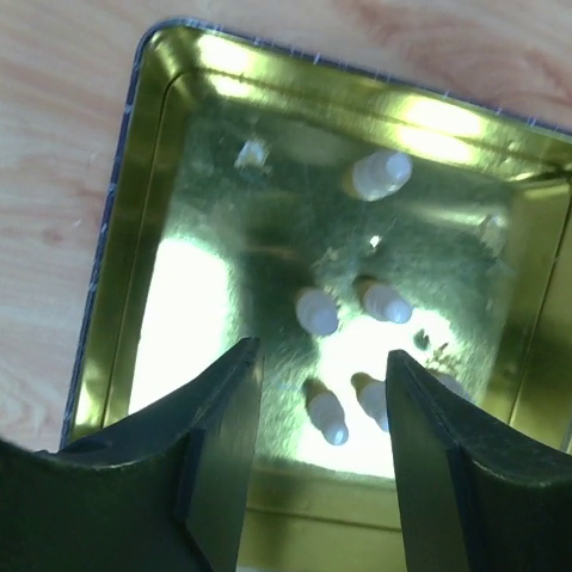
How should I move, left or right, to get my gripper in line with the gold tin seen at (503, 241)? right
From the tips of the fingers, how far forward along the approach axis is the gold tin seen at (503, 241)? about 7.5 cm
